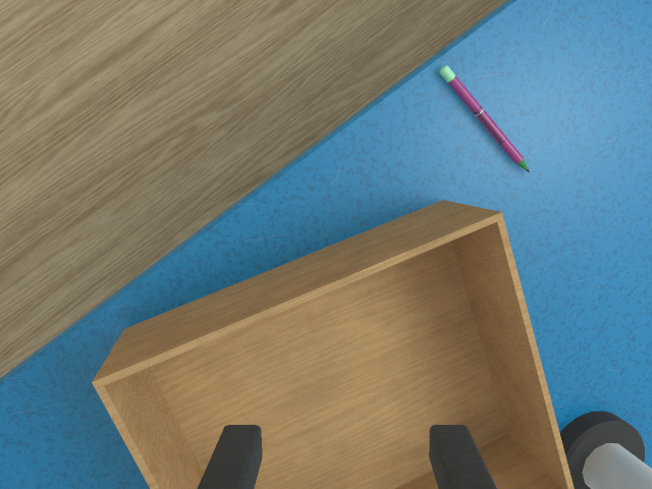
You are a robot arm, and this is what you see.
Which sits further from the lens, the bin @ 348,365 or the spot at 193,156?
spot at 193,156
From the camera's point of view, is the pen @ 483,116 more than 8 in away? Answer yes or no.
Yes
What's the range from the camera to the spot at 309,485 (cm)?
38.8
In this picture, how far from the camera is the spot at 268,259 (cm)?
34.8
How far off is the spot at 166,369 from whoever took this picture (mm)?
345
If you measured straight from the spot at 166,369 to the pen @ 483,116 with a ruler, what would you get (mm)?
307
